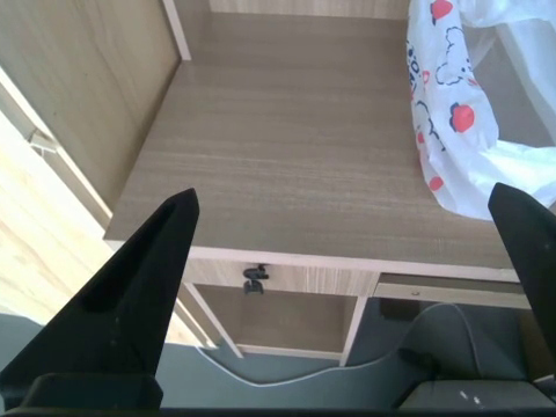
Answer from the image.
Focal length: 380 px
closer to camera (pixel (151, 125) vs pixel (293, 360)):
pixel (151, 125)
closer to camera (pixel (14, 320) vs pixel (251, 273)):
pixel (251, 273)
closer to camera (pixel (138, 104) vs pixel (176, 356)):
pixel (138, 104)
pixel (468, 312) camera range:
41.8in
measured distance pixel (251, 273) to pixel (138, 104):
11.1in
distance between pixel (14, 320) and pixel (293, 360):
34.6in
